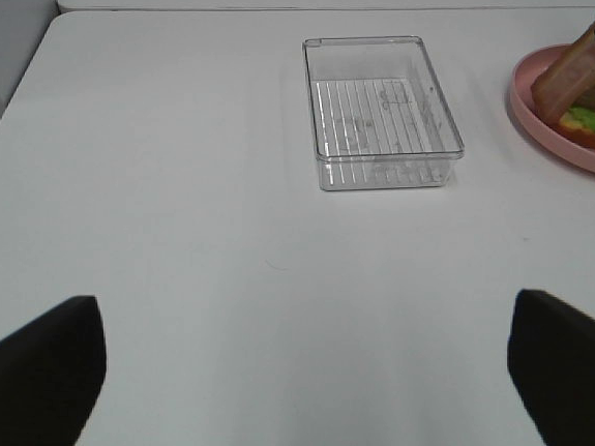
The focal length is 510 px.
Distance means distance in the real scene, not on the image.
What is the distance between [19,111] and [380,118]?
1.260 feet

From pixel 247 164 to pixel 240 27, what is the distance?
0.249 m

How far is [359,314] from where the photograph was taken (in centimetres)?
40.0

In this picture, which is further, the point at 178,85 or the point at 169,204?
the point at 178,85

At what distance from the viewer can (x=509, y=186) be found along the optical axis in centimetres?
48.5

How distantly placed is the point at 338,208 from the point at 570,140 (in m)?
0.249

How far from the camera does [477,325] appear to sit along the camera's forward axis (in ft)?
1.294

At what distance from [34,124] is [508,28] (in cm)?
58.5

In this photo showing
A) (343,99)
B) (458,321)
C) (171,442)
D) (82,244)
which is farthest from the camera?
(343,99)

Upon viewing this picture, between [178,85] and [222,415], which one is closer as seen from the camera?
[222,415]

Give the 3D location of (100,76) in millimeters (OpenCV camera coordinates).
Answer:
(-226, -169, 586)

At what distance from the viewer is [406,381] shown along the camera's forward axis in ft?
1.204

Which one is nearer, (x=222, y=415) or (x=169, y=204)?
(x=222, y=415)

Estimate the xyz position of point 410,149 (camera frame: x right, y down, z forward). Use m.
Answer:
(0.115, -0.075, 0.517)

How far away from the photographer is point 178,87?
22.65 inches

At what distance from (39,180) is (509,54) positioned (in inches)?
21.60

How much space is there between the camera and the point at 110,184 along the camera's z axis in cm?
48.1

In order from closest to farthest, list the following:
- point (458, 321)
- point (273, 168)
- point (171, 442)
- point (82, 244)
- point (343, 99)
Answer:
1. point (171, 442)
2. point (458, 321)
3. point (82, 244)
4. point (273, 168)
5. point (343, 99)

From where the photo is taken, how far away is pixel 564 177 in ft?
1.618

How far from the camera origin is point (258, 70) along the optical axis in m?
0.597

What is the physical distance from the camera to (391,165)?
460 millimetres

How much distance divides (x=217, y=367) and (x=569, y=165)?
1.271ft

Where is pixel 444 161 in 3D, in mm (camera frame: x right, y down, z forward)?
(133, -55, 457)
